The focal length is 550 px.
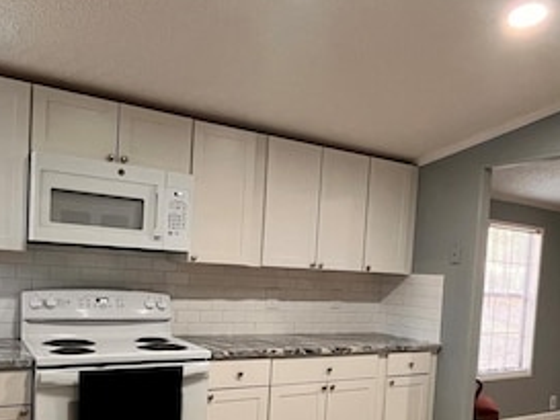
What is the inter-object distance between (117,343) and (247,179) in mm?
1209

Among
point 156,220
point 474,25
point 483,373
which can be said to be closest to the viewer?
point 474,25

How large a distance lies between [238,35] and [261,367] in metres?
1.67

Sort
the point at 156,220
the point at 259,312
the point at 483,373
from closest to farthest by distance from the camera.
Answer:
the point at 156,220, the point at 259,312, the point at 483,373

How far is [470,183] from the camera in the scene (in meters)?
3.58

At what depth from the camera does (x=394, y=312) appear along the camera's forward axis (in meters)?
4.03

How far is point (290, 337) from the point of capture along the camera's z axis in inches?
144

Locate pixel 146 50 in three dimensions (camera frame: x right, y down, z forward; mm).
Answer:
(-583, -676, 2628)

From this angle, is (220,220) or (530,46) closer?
(530,46)

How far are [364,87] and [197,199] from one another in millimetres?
1094

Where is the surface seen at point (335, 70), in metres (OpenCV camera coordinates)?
(0.28, -0.65, 2.82)

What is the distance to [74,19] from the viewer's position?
2.40m

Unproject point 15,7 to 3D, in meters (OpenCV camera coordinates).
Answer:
(-1.00, -0.74, 2.32)

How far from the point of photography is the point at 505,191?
4.76 meters

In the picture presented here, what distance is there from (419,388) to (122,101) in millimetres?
2556

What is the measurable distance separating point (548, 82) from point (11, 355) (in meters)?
2.93

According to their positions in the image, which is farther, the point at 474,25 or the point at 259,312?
the point at 259,312

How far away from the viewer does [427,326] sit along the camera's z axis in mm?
3704

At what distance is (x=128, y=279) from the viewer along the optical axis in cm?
323

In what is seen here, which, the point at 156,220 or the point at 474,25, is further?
the point at 156,220

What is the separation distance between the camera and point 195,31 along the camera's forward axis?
2.50m

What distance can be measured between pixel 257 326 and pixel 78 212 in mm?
1435

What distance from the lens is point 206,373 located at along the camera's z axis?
2.69 m
